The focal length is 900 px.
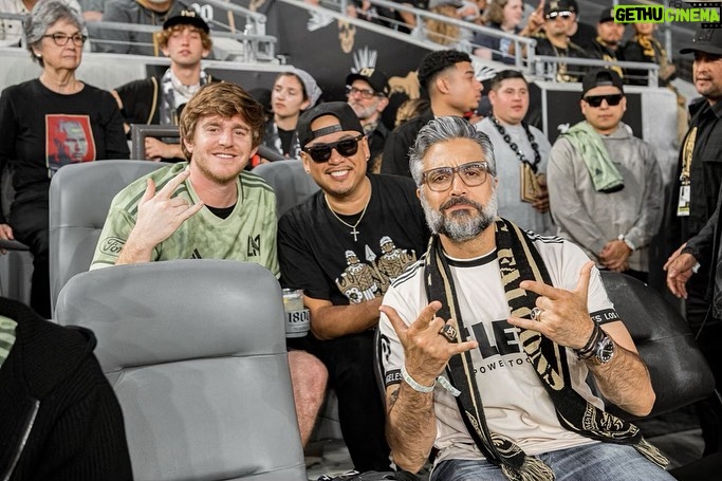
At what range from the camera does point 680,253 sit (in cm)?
359

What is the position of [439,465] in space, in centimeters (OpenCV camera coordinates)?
(20, 57, 227)

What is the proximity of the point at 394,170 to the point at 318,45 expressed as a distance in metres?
2.32

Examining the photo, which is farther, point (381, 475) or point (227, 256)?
point (227, 256)

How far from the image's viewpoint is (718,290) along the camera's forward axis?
300cm

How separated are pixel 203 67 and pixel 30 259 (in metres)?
1.64

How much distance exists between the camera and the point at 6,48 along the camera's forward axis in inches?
192

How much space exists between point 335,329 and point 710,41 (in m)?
2.48

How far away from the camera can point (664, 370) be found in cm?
273

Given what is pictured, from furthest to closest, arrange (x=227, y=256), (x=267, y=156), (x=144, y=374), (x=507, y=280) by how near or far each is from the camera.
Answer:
1. (x=267, y=156)
2. (x=227, y=256)
3. (x=507, y=280)
4. (x=144, y=374)

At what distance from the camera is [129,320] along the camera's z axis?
1.93 metres

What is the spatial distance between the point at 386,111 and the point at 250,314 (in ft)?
12.3

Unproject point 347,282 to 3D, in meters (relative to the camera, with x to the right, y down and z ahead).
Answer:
(-0.05, 0.14, 2.98)

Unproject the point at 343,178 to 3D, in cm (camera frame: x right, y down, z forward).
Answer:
(-6, -21, 306)

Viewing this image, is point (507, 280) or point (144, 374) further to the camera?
point (507, 280)

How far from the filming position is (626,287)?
281 centimetres

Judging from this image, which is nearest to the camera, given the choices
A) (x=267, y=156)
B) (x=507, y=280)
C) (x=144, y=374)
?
(x=144, y=374)

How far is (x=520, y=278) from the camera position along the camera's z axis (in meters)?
2.31

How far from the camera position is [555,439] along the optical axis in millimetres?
2244

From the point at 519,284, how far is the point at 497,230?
0.21 metres

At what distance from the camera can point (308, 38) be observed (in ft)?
19.8

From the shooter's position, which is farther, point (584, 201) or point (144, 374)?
point (584, 201)

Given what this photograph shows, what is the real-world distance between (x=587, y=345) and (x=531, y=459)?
33cm
